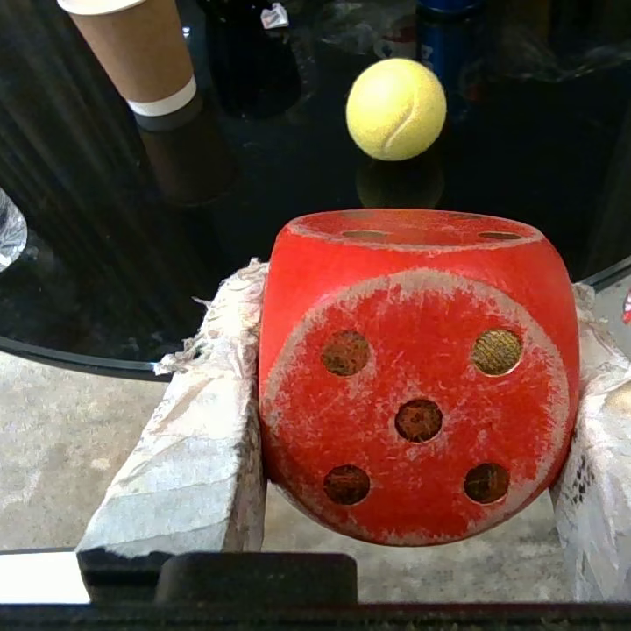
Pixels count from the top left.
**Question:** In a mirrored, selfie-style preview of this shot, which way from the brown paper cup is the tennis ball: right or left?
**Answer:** Left.

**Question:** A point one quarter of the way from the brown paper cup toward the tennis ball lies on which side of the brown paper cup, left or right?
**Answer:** Right.

